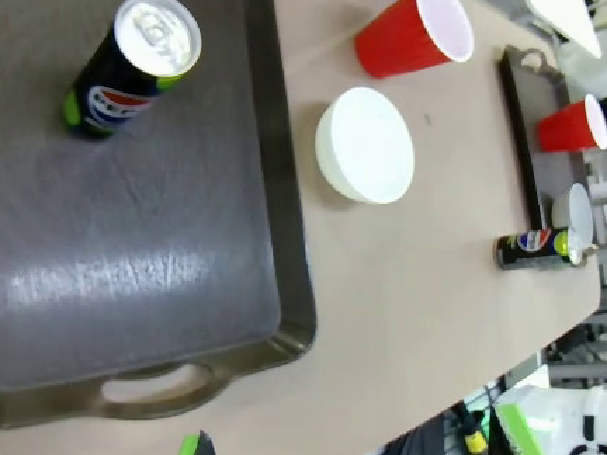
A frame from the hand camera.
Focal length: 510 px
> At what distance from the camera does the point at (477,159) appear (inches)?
26.6
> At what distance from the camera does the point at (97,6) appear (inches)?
14.0
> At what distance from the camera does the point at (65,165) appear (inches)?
13.0
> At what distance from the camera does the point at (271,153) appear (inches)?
17.4
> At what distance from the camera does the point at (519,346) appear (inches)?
26.8
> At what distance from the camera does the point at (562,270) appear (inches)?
32.1
